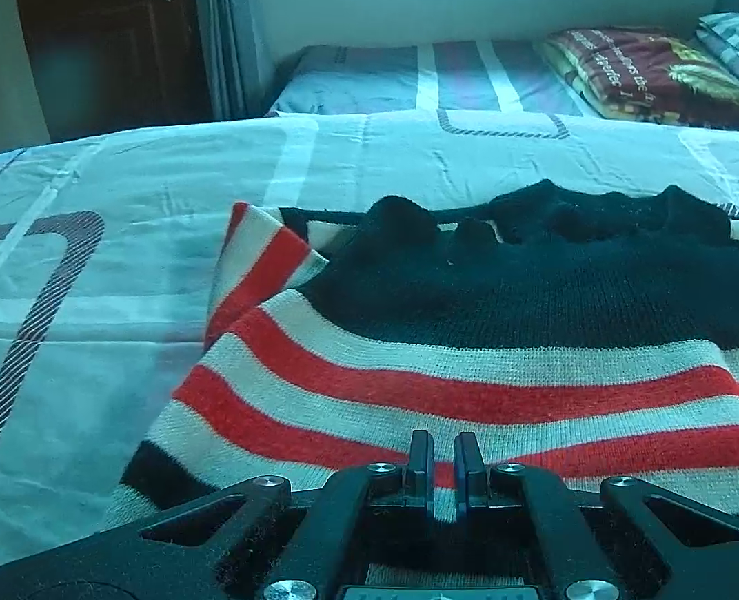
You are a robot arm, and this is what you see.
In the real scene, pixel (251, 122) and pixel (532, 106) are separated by ninety-five centimetres, point to point.
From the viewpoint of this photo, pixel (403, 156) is thirty-seven centimetres away.
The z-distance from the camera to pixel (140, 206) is thirty-five centimetres.
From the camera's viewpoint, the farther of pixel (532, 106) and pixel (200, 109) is pixel (200, 109).
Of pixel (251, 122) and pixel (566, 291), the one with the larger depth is pixel (251, 122).
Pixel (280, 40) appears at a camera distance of one hundred seventy centimetres.
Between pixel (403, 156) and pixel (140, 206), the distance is twenty centimetres.
